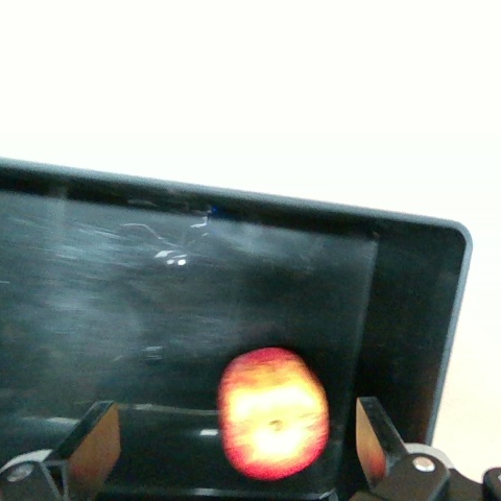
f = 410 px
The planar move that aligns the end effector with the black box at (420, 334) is 9.8 cm to the right and 1.2 cm up.
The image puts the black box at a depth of 22.8 cm.
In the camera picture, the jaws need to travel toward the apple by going down.
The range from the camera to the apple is 23.5 cm.
